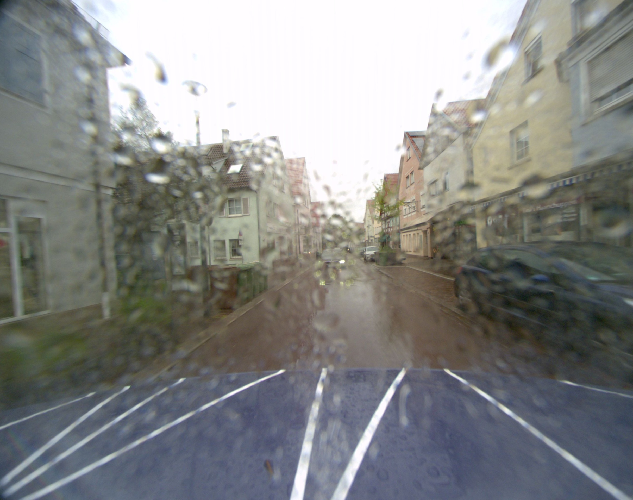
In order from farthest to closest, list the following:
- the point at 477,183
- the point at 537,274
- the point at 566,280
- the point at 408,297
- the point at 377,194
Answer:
the point at 377,194 → the point at 477,183 → the point at 408,297 → the point at 537,274 → the point at 566,280

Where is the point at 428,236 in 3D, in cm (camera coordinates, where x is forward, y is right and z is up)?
(2022, 980, 113)

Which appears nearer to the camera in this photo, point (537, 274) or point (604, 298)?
point (604, 298)

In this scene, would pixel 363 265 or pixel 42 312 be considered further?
pixel 363 265

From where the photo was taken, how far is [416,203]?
22.8 meters

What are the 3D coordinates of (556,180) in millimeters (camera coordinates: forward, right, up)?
(6895, 7276, 2096)

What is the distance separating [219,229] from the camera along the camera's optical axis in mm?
17994

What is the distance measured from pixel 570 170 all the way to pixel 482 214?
4.64 meters

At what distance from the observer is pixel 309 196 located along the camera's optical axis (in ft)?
122

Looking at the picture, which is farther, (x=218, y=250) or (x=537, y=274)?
(x=218, y=250)

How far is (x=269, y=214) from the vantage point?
18634 millimetres

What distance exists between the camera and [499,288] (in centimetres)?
395

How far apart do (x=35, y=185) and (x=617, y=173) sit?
1255cm

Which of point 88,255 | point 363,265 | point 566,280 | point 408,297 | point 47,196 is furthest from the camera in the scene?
point 363,265

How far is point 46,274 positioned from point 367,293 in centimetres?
789

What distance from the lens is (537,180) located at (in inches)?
323

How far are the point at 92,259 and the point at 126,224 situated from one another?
10.2 feet

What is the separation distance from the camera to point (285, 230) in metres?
22.7

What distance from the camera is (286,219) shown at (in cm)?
2344

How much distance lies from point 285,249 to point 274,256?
109 inches

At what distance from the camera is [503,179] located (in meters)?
9.97

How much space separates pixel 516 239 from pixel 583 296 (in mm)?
8471

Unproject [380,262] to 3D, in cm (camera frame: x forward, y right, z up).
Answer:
(1745, 480, -92)
